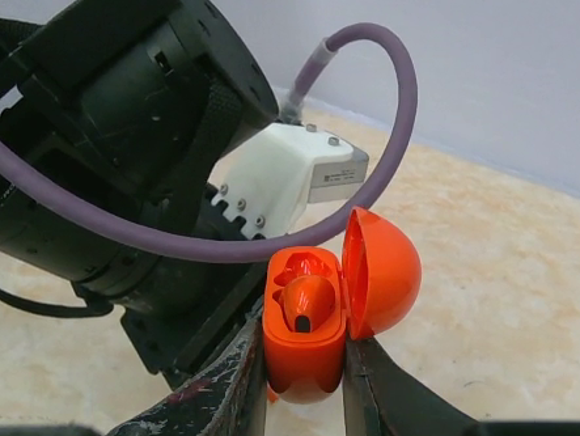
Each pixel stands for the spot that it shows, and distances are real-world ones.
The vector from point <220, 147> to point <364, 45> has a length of 22.7 in.
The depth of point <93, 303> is 9.2 in.
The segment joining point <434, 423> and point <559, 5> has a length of 23.1 in.
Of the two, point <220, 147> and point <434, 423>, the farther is point <220, 147>.
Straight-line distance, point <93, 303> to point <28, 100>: 3.8 in.
